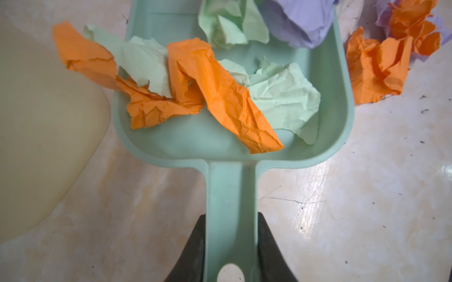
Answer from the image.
> What is the depth gap between the gripper fingertips and the teal dustpan, along the approach direction only?
A. 21mm B. 83mm C. 11mm D. 42mm
D
> what in-plane offset gets the end effector aligned with the teal dustpan in the wrist cam view
A. 26mm to the left and 31mm up B. 26mm to the left and 31mm down C. 26mm to the right and 31mm down D. 26mm to the right and 31mm up
A
